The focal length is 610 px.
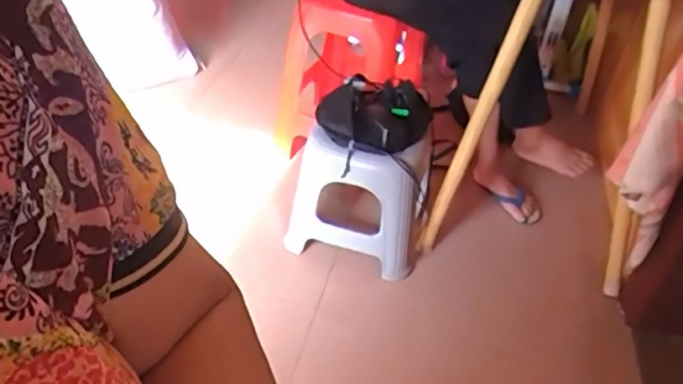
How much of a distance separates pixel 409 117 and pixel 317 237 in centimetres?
35.4

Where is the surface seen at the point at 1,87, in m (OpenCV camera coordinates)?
(-0.108, -0.033, 0.196)

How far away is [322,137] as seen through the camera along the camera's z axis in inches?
53.35

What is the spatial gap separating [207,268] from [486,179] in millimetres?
1458

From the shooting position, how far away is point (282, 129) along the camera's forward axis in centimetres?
174.0

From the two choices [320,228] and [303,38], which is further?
[303,38]

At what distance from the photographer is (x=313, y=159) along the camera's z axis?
1392mm

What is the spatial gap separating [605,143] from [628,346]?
0.927 metres

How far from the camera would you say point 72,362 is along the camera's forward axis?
8.12 inches

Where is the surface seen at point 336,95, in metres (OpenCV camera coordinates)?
(-0.010, -0.215, 1.355)

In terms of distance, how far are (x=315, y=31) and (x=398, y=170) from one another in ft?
1.695

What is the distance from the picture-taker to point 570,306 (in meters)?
1.550

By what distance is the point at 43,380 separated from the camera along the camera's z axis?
200mm

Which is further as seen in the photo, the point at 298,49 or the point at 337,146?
the point at 298,49

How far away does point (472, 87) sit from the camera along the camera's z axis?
1.553 meters

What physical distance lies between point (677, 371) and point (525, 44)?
0.846m

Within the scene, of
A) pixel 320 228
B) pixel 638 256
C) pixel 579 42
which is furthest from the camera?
pixel 579 42

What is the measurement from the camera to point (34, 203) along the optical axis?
0.660 ft

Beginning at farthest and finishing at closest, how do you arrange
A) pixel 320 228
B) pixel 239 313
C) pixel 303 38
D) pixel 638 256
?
1. pixel 303 38
2. pixel 320 228
3. pixel 638 256
4. pixel 239 313

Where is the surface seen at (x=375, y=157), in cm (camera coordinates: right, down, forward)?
(7.3, -7.4, 130.8)

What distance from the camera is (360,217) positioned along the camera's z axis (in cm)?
165.3

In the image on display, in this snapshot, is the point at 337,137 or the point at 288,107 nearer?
the point at 337,137

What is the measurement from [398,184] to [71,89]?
3.646ft
